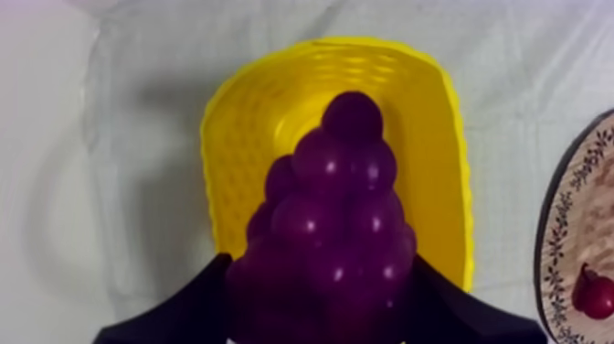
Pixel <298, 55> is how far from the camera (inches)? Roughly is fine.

roughly 9in

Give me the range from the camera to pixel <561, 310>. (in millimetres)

roughly 309mm

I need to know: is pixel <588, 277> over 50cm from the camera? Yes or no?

no

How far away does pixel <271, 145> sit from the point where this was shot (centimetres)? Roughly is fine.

roughly 34cm

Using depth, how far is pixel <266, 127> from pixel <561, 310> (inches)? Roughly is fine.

roughly 15in

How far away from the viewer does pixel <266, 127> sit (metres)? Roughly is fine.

roughly 0.32m

